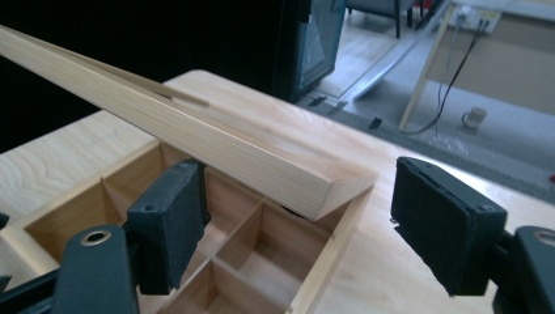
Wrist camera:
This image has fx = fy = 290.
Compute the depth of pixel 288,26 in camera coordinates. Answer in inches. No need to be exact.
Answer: 52 in
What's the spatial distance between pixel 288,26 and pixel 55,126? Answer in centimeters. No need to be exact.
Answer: 101 cm
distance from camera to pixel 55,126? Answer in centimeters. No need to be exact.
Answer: 92 cm
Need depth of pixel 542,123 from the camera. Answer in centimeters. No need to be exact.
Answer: 180 cm
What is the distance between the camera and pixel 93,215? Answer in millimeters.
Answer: 272 mm
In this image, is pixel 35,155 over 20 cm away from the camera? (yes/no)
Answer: yes
